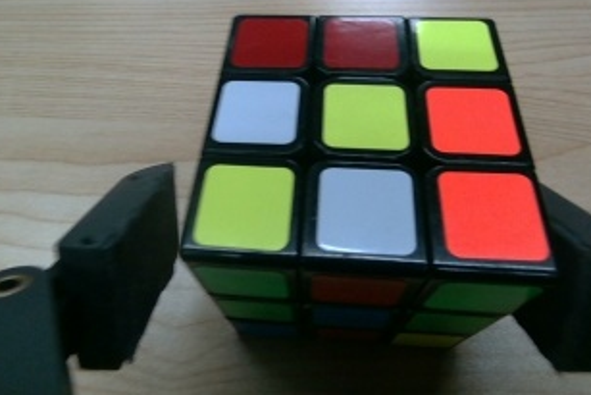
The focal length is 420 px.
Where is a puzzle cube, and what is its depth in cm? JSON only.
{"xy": [366, 172], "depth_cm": 6.0}
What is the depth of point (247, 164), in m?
0.06
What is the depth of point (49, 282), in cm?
6.1
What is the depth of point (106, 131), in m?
0.15
